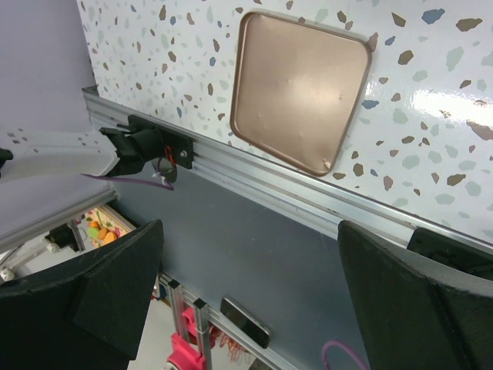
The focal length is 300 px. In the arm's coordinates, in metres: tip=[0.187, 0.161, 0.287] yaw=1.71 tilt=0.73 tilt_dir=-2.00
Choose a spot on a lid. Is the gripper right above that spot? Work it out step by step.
Lid: at (308, 85)
Going straight down, the gripper lands at: (400, 109)
Gap right in the image ≈ -0.117 m
Gap up in the image ≈ 0.013 m
Image right, in the arm's axes = (cos(yaw), sin(yaw)) = (cos(1.71), sin(1.71)) = (-0.139, 0.990)
Image up, in the arm's axes = (-sin(yaw), cos(yaw)) = (-0.990, -0.139)
Move = gap right × image right + gap up × image up = -0.117 × (-0.139, 0.990) + 0.013 × (-0.990, -0.139) = (0.003, -0.118) m
Target = tip + move = (0.187, 0.161) + (0.003, -0.118) = (0.190, 0.043) m
Length of the move = √(0.003² + (-0.118)²) = 0.118 m
Lined up (within 0.02 m)? 0.118 ≥ 0.02, so no
